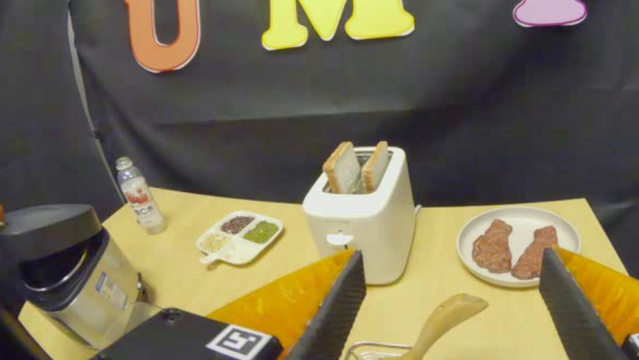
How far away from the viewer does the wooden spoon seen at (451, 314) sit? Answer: Roughly 253 mm.
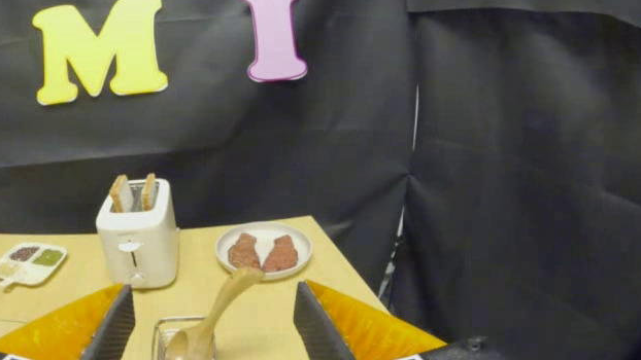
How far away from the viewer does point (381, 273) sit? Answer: Roughly 1210 mm.
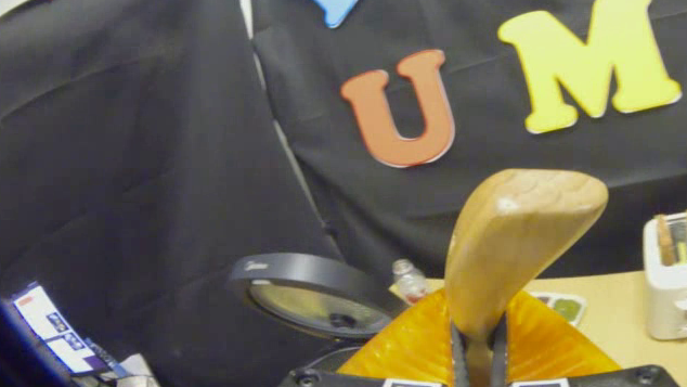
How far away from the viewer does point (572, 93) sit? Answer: Roughly 606 mm.
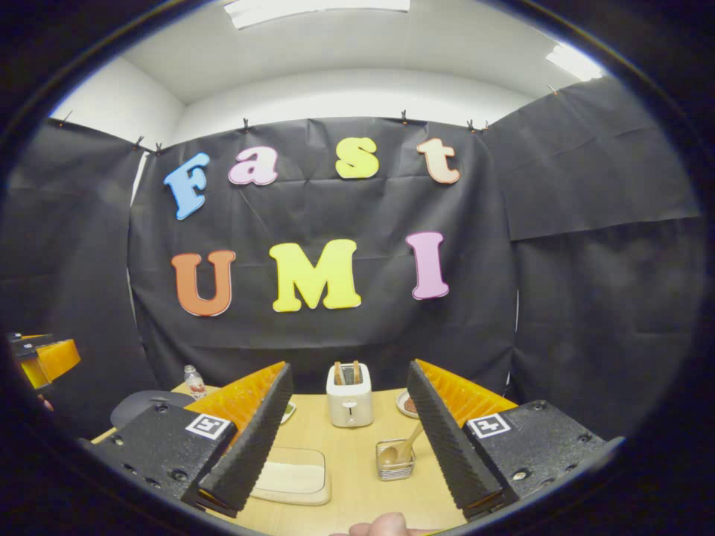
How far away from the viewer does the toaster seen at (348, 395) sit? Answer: Roughly 555 mm.
